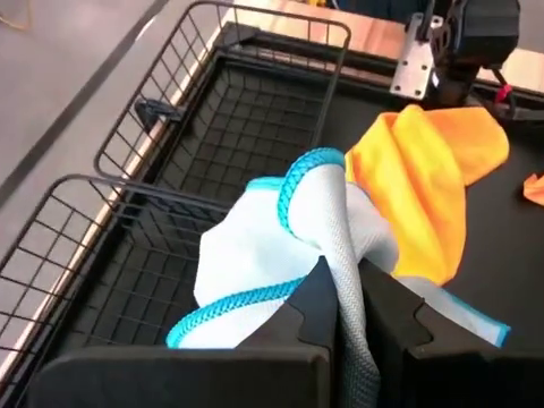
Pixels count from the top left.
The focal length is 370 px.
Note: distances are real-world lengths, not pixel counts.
Euclidean the spot at pixel <277, 126>–the spot at pixel <367, 118>	0.136 m.
depth reading for the spot at pixel <367, 118>	0.537 m.
measured depth of the spot at pixel <85, 30>	2.014 m.
sensor-to-spot at pixel <277, 126> distance	0.547 m.
closer one (the spot at pixel <349, 337>, the spot at pixel <66, 85>)	The spot at pixel <349, 337>.
the spot at pixel <416, 94> depth	0.522 m.
